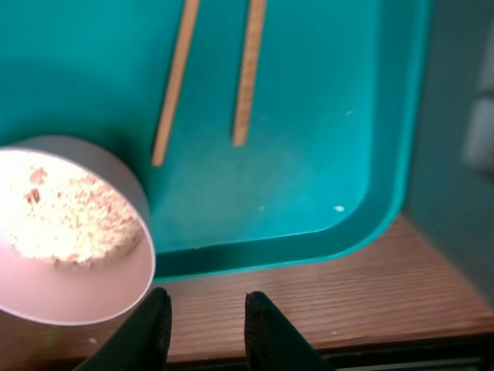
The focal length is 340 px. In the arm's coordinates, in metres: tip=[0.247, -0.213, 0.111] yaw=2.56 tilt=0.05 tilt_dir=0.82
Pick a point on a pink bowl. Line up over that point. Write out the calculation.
Pink bowl: pixel (46, 294)
Going straight down, the gripper lands at: (209, 148)
Gap right in the image ≈ -0.104 m
Gap up in the image ≈ -0.090 m
Image right, in the arm's axes = (cos(yaw), sin(yaw)) = (cos(2.56), sin(2.56)) = (-0.836, 0.549)
Image up, in the arm's axes = (-sin(yaw), cos(yaw)) = (-0.549, -0.836)
Move = gap right × image right + gap up × image up = -0.104 × (-0.836, 0.549) + (-0.090) × (-0.549, -0.836) = (0.136, 0.018) m
Goal = tip + move = (0.247, -0.213) + (0.136, 0.018) = (0.383, -0.195) m
Length of the move = √(0.136² + 0.018²) = 0.137 m
Lined up already (within 0.02 m)? 0.137 ≥ 0.02, so no
